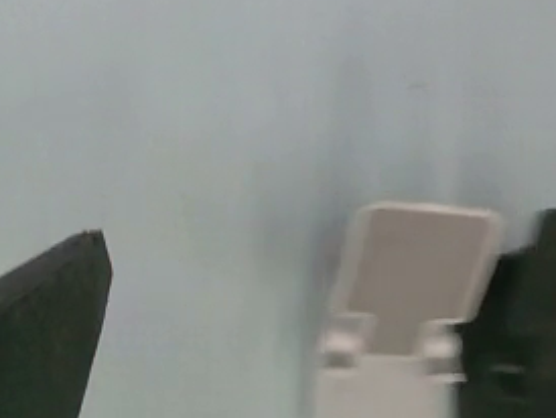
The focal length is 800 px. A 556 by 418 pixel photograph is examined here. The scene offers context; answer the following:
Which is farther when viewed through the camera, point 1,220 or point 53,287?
point 1,220

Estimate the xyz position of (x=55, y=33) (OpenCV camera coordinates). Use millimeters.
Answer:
(-132, -105, 477)

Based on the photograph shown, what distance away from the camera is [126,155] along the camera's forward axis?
45.6cm

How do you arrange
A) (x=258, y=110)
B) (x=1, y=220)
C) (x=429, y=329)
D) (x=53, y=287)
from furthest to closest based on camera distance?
(x=258, y=110)
(x=1, y=220)
(x=429, y=329)
(x=53, y=287)

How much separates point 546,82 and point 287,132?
183 mm

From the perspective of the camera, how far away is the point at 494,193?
478mm

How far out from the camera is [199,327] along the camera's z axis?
427 millimetres

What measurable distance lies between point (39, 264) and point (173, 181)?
327 mm

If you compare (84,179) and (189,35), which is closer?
(84,179)

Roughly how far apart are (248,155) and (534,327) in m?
0.190

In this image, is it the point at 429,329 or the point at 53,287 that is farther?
the point at 429,329

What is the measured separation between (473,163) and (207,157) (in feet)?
0.534

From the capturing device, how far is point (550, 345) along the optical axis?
1.217ft

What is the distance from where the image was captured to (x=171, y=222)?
44.5 centimetres

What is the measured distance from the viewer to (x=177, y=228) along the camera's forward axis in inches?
17.49

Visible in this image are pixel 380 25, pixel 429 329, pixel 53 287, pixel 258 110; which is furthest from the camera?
pixel 380 25

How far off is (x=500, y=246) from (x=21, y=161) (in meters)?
0.277

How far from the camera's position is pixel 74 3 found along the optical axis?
0.486 m

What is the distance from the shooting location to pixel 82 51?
47.5cm

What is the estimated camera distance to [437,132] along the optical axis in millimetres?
488

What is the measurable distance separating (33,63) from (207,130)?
0.355 ft

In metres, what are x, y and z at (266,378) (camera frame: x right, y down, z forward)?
(-0.005, 0.087, 0.422)

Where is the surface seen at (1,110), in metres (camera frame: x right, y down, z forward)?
(-0.154, -0.056, 0.454)
